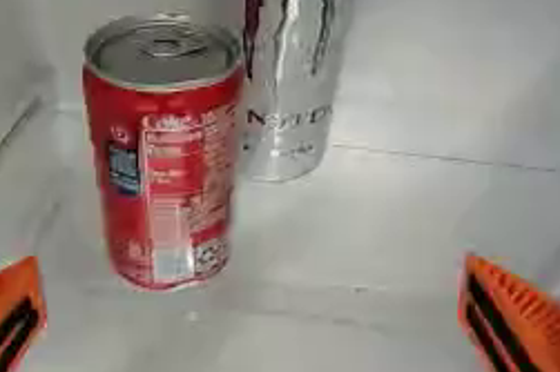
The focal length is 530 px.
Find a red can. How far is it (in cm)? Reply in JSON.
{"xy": [163, 76], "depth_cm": 17.0}
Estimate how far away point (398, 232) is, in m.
0.38
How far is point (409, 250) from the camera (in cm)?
38.6
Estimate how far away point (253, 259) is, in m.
0.41
